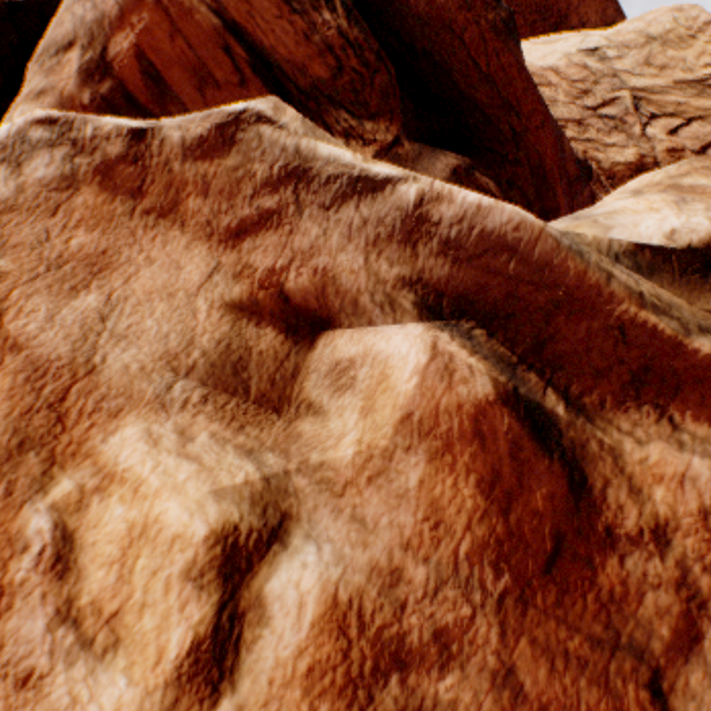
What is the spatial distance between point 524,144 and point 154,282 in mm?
8227

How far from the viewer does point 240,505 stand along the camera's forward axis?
13.3ft

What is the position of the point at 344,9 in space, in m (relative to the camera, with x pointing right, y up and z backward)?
(-0.16, 5.84, -10.70)

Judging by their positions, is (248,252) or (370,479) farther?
(248,252)

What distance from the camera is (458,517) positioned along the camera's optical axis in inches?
143

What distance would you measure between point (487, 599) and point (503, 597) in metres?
0.09

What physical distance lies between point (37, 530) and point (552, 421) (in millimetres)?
3165

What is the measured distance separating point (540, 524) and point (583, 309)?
132cm

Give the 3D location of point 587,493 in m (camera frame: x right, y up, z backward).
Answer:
(1.33, -0.77, -3.63)

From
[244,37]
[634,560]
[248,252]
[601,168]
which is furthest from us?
[601,168]

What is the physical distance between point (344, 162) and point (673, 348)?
2.73m

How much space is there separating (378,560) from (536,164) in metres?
9.30

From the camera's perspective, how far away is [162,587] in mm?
3938

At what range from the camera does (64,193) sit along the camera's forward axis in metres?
5.44

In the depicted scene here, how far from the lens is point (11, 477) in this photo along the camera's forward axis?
14.4 ft

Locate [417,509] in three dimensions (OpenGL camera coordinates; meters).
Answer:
(0.36, -0.84, -3.66)

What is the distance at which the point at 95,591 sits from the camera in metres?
4.01

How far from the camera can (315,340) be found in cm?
481

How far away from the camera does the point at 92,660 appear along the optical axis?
12.6ft

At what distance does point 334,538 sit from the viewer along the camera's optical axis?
149 inches

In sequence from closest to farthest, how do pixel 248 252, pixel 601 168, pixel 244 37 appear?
pixel 248 252 → pixel 244 37 → pixel 601 168
